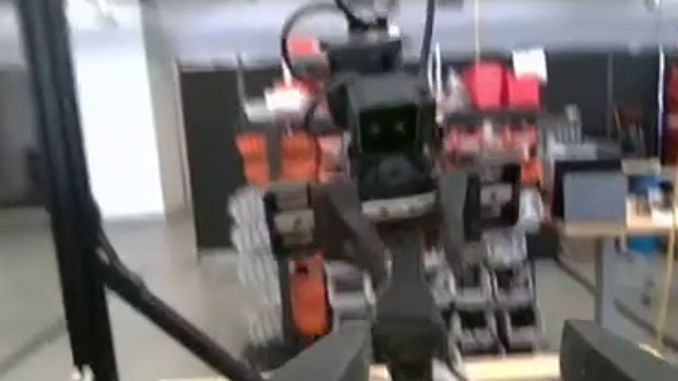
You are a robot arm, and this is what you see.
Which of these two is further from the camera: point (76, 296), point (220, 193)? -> point (220, 193)
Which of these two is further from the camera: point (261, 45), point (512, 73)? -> point (261, 45)
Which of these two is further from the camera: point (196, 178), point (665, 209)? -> point (196, 178)
